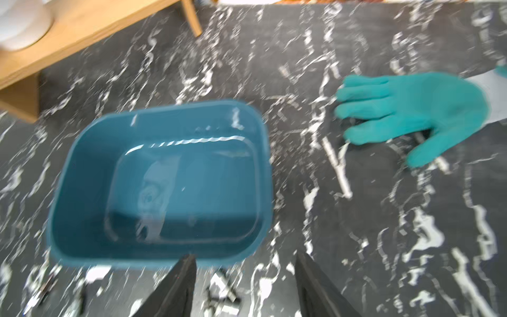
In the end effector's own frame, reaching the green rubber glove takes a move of 204 mm right, 47 mm up and 171 mm forward.
